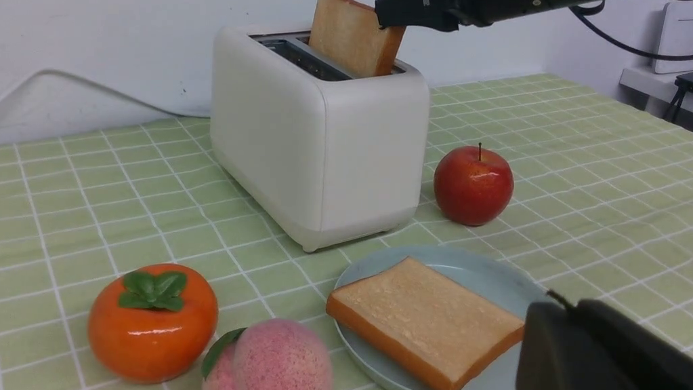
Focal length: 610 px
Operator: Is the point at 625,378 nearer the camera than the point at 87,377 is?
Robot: yes
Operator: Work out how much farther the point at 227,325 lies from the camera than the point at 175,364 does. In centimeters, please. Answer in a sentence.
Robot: The range offset of the point at 227,325 beyond the point at 175,364 is 7.0 centimetres.
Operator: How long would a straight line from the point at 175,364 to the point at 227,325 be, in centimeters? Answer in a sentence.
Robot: The real-world distance between the point at 175,364 and the point at 227,325 is approximately 7.4 centimetres.
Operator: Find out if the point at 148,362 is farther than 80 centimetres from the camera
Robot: no
